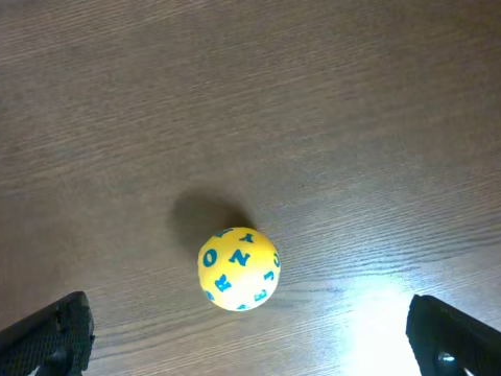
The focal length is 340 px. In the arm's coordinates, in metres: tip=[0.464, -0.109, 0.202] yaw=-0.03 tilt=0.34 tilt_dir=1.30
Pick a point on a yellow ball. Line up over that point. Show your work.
Yellow ball: pixel (239, 260)
Spot straight below the gripper: (234, 202)
Offset right in the picture ≈ 0.002 m
Offset up in the picture ≈ -0.034 m
Picture right, in the arm's axes = (cos(yaw), sin(yaw)) = (cos(-0.03), sin(-0.03)) = (1.000, -0.030)
Picture up, in the arm's axes = (-sin(yaw), cos(yaw)) = (0.030, 1.000)
Move = offset right * picture right + offset up * picture up = 0.002 * (1.000, -0.030) + (-0.034) * (0.030, 1.000) = (0.001, -0.034) m
Goal = tip + move = (0.464, -0.109) + (0.001, -0.034) = (0.465, -0.143) m
Length of the move = sqrt(0.001^2 + (-0.034)^2) = 0.034 m
Lined up before moving (within 0.02 m)? 0.034 >= 0.02, so no
